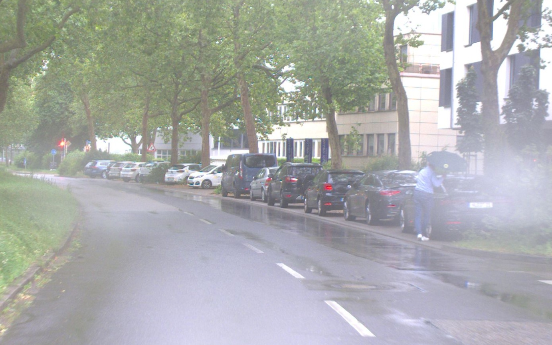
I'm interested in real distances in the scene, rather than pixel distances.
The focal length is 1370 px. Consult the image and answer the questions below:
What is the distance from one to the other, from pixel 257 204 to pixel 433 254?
31.8m

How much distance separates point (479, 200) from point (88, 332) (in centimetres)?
1717

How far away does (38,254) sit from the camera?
19182 millimetres

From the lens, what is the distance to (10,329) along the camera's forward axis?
491 inches

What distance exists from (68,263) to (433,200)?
35.0 ft

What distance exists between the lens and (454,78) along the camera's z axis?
248 ft

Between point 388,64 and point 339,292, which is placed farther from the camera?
point 388,64

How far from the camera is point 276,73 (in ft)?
235

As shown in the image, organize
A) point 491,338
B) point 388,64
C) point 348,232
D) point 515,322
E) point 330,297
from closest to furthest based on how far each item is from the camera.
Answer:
point 491,338 → point 515,322 → point 330,297 → point 348,232 → point 388,64

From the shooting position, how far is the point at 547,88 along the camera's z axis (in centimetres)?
5394

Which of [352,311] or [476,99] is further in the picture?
[476,99]

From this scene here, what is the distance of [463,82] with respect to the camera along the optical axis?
73540mm

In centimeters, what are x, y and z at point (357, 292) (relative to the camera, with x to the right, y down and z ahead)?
(97, 144, 1642)

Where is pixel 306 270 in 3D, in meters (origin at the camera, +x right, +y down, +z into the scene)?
(0.43, 1.38, 19.52)

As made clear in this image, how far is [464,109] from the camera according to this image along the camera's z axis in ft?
241

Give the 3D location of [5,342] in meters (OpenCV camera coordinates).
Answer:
(-2.31, 1.45, 11.60)

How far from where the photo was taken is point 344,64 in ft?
181

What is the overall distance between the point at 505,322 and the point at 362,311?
4.71 ft

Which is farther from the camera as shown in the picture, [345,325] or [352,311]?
[352,311]

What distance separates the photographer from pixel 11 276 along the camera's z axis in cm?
1465

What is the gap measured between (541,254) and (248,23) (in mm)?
46961

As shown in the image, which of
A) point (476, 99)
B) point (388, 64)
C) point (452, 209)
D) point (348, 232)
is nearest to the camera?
point (452, 209)

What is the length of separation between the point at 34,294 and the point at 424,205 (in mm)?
14751
